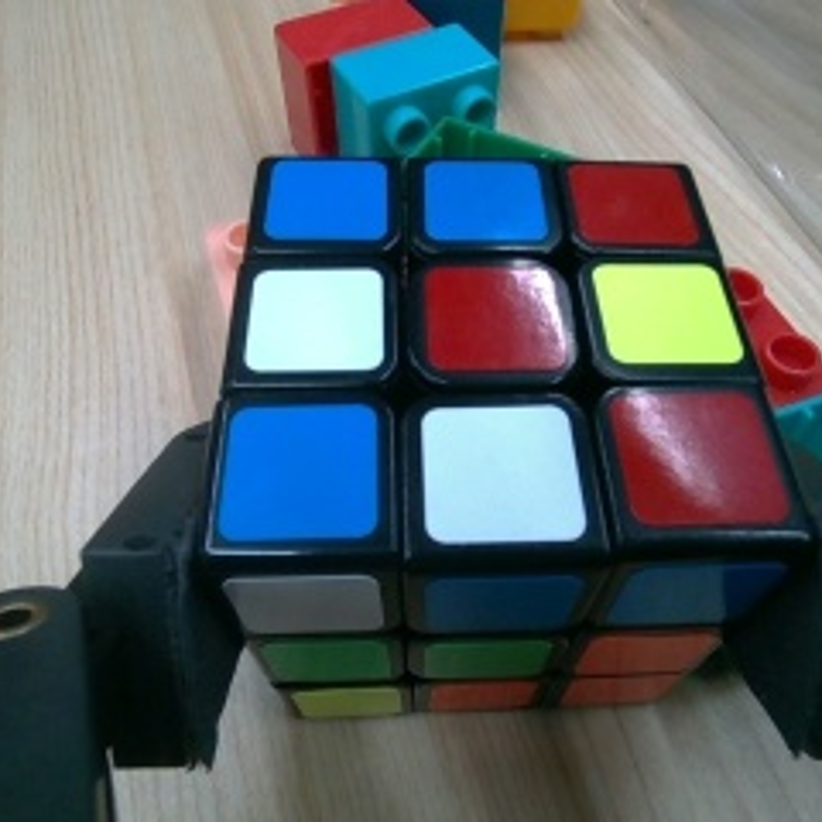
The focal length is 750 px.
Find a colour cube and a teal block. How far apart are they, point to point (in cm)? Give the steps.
Colour cube: at (505, 518), depth: about 6.8 cm
Teal block: at (419, 77), depth: about 15.5 cm
Gap in the image plane: about 7.9 cm
Depth gap = 15.5 - 6.8 = 8.7 cm
Total distance = sqrt(gap in the image plane^2 + depth gap^2) = sqrt(7.9^2 + 8.7^2) = 11.8 cm
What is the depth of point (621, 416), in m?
0.07
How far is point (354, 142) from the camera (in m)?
0.17
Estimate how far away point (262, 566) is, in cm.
6.6
